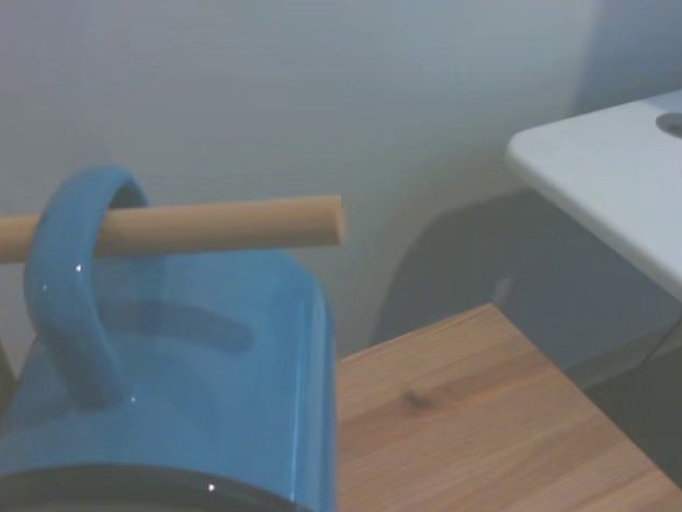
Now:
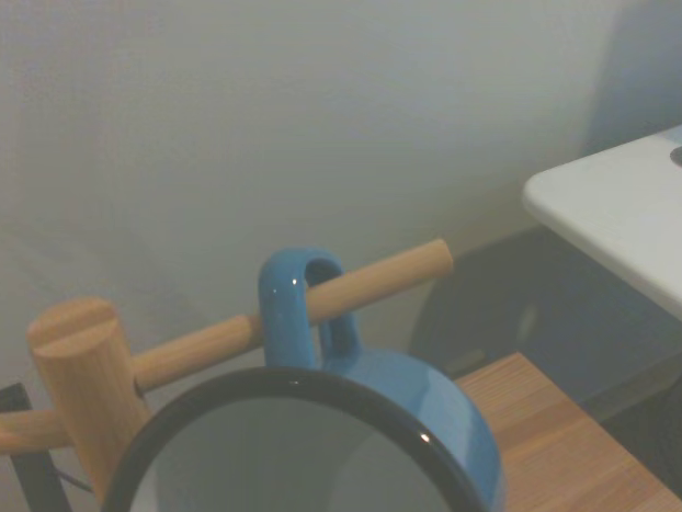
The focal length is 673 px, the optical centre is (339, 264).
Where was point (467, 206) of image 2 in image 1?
[450, 162]
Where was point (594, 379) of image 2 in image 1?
[564, 350]
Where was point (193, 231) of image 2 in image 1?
[167, 164]
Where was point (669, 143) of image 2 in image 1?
[655, 109]
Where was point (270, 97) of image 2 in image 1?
[253, 26]
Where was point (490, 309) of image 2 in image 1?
[466, 271]
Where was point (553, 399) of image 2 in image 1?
[521, 349]
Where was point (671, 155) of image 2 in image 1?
[657, 121]
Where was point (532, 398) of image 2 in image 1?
[501, 347]
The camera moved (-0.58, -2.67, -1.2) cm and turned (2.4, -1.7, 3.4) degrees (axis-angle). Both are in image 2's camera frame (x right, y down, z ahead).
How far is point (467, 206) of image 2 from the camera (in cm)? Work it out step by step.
Match in image 1: (450, 162)
Lens distortion: small
With the camera's turn undone = (450, 162) rotated by (-2.4, 1.7, -3.4) degrees = (464, 183)
Disparity in y = 183 - 206 = -23 px
Pixels from centre = 183 - 264 = -81 px
Depth = (focal length × move down - pixels from centre × move ahead) / disparity = (673 × (-2.67) - (-81) × (-1.2)) / (-23) = (-1796.91 - 97.2) / (-23) = -1894.11 / (-23) = 82.4 cm
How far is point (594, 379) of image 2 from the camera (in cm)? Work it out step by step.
Match in image 1: (564, 350)
Lens distortion: small
With the camera's turn undone = (564, 350) rotated by (-2.4, 1.7, -3.4) degrees = (593, 366)
Disparity in y = 366 - 379 = -13 px
Pixels from centre = 366 - 264 = 102 px
Depth = (focal length × move down - pixels from centre × move ahead) / disparity = (673 × (-2.67) - 102 × (-1.2)) / (-13) = (-1796.91 - (-122.4)) / (-13) = -1674.51 / (-13) = 128.8 cm
